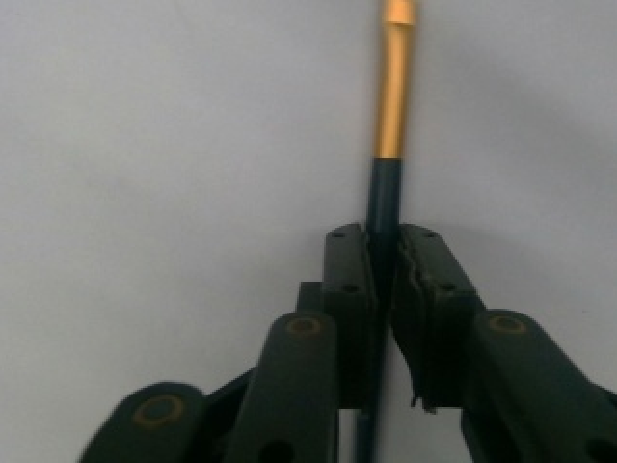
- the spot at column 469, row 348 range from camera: 6.5 cm
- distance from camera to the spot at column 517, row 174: 9.9 cm
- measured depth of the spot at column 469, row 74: 9.6 cm
